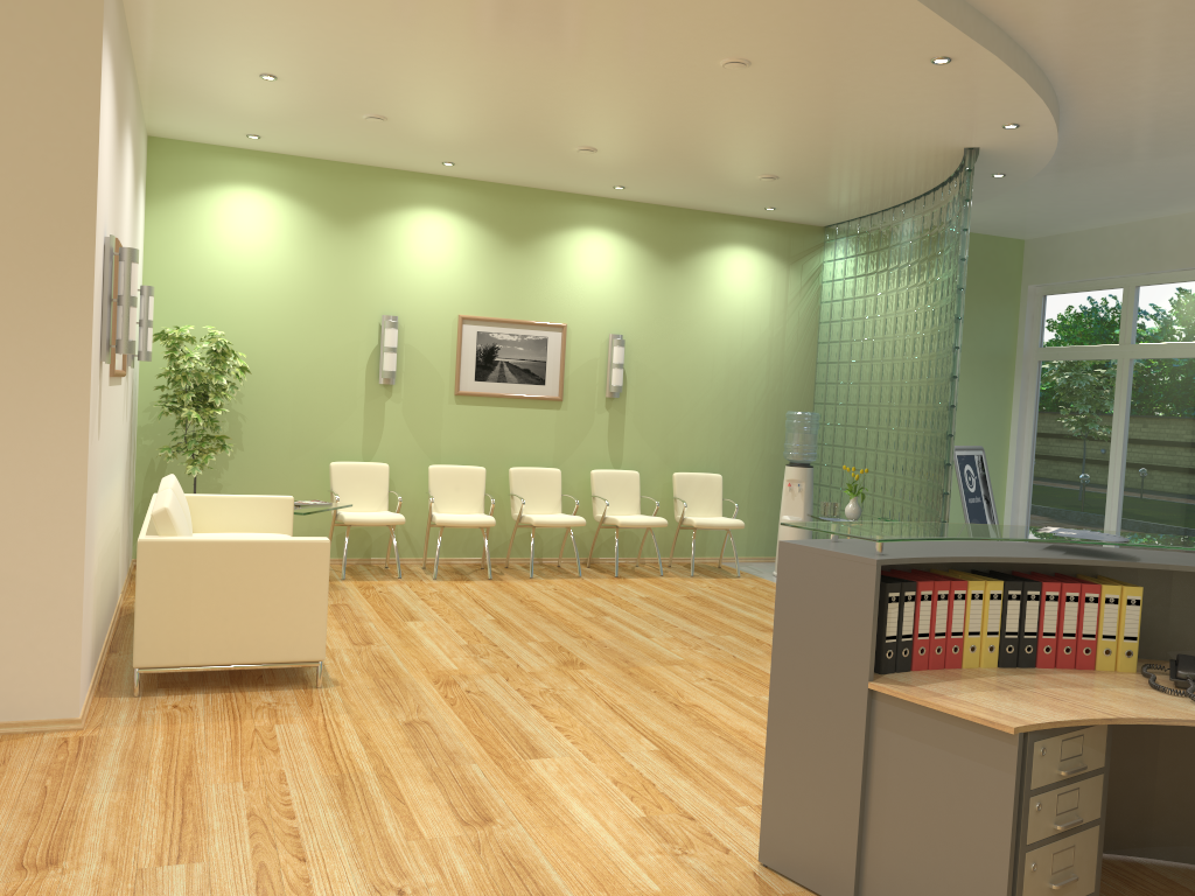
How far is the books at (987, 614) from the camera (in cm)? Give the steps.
Edge pixels: (979, 574), (979, 667)
Actual size ≈ 30.8 cm
Size in the image = 667 - 574 = 93 px
Focal length ≈ 1030 px
Depth = focal length × actual size / size in the image = 1030 × 30.8 / 93 = 341.1 cm
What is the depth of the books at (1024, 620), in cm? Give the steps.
Edge pixels: (1016, 575), (1016, 667)
Actual size ≈ 30.7 cm
Size in the image = 667 - 575 = 92 px
Depth = focal length × actual size / size in the image = 1030 × 30.7 / 92 = 343.7 cm
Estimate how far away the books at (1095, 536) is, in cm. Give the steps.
Edge pixels: (1055, 532), (1128, 540)
Actual size ≈ 24.8 cm
Size in the image = √((1128 - 1055)² + (540 - 532)²) = 73 px
Depth = focal length × actual size / size in the image = 1030 × 24.8 / 73 = 349.9 cm
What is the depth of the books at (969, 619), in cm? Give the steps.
Edge pixels: (960, 571), (960, 667)
Actual size ≈ 31.6 cm
Size in the image = 667 - 571 = 96 px
Depth = focal length × actual size / size in the image = 1030 × 31.6 / 96 = 339.0 cm
